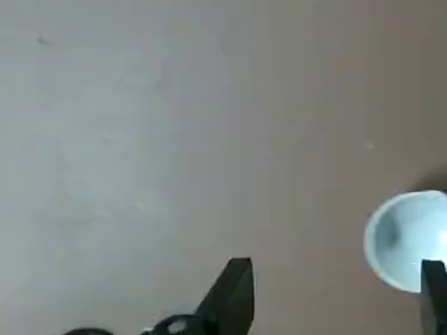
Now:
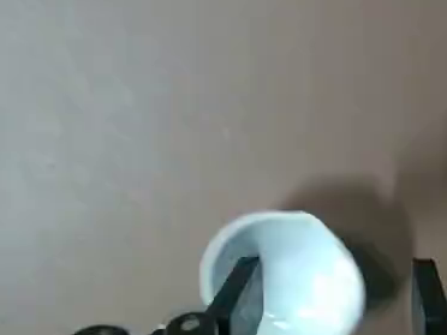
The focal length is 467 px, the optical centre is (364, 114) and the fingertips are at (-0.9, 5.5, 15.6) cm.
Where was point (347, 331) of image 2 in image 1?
out of view
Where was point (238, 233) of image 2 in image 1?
[385, 212]
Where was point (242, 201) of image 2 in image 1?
[382, 190]
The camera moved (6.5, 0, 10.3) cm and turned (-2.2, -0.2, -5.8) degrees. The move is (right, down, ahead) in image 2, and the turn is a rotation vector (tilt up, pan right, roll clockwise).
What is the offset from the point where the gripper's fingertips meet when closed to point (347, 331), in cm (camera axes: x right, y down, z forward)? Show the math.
Match in image 1: out of view, so can't triangulate
Estimated depth ≈ 19.0 cm
Right of the camera = (x - centre x) · depth / focal length = (347 - 364) · 19.0 / 467 = -0.7 cm
Down from the camera = (y - centre y) · depth / focal length = (331 - 114) · 19.0 / 467 = 8.8 cm
From the fingertips = (right, down, depth) - fingertips = (-0.7, 8.8, 19.0) - (-0.9, 5.5, 15.6) = (0.2, 3.3, 3.4) cm
Between the fingers? no
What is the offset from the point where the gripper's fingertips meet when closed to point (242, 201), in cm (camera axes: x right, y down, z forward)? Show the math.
Match in image 1: (382, 190)
Lens distortion: small
Without the rotation = (382, 190) rotated by (2.2, 0.2, 5.8) degrees = (377, 173)
Shift in x = 377 - 242 = 135 px
Pixels from centre = 377 - 364 = 13 px
Depth = (focal length · move right - pixels from centre · move ahead) / shift = (467 · 6.5 - 13 · 10.3) / 135 = (3035.5 - 133.9) / 135 = 2901.6 / 135 = 21.5 cm
Right of the camera = (x - centre x) · depth / focal length = (242 - 364) · 21.5 / 467 = -5.6 cm
Down from the camera = (y - centre y) · depth / focal length = (201 - 114) · 21.5 / 467 = 4.0 cm
From the fingertips = (right, down, depth) - fingertips = (-5.6, 4.0, 21.5) - (-0.9, 5.5, 15.6) = (-4.7, -1.5, 5.9) cm
Between the fingers? no
